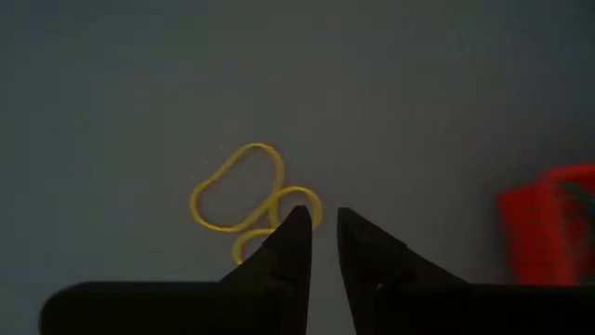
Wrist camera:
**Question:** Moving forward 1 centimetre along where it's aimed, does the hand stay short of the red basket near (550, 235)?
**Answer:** Yes

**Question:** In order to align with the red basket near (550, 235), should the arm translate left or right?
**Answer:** Right, no doubt.

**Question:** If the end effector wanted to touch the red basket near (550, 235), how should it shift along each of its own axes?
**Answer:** Move the gripper 106 mm to the right, 20 mm down and 23 mm forward.

